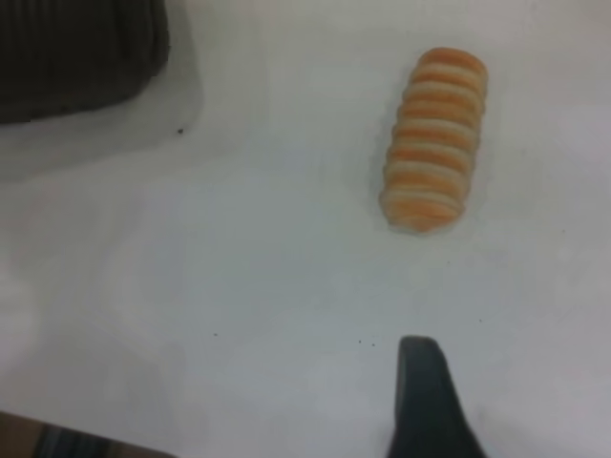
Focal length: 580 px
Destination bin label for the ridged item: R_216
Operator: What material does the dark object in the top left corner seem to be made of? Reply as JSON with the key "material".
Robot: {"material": "plastic"}
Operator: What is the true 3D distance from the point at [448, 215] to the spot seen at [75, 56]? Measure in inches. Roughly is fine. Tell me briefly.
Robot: About 12 in.
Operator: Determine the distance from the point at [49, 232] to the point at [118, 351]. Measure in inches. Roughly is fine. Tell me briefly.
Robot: They're about 5 in apart.
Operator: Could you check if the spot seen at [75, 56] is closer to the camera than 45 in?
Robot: yes
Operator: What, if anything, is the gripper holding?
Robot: Nothing
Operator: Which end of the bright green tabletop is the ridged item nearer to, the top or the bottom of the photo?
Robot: The tabletop is white or pale grey, not bright green, and the ridged item is nearer the top of the photo.
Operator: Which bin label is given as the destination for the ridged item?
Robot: The destination bin label is R_216.
